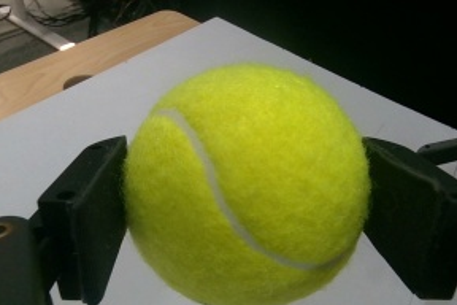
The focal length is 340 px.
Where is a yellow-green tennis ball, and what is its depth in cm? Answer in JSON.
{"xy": [246, 181], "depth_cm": 7.8}
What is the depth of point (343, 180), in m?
0.085
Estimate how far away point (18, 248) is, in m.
0.067
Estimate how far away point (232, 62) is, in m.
0.463
